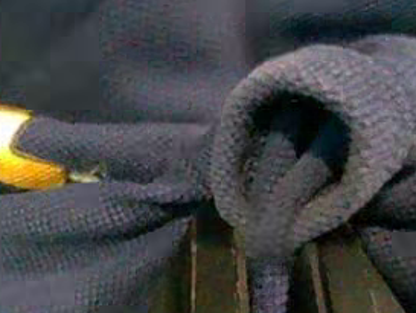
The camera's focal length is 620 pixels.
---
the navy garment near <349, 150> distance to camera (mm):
80
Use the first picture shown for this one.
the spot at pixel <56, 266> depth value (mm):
105
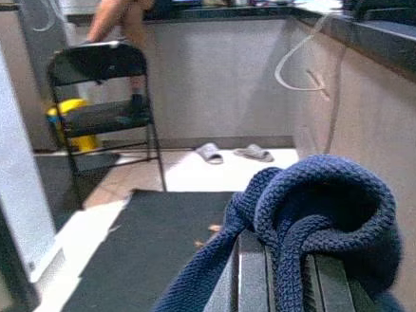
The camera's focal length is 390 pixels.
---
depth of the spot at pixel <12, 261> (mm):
1101
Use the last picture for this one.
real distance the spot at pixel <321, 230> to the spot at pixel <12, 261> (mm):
1201
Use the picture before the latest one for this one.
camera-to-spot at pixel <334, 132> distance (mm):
81
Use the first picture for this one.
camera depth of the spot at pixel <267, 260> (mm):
85
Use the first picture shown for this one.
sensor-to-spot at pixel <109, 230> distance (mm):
104
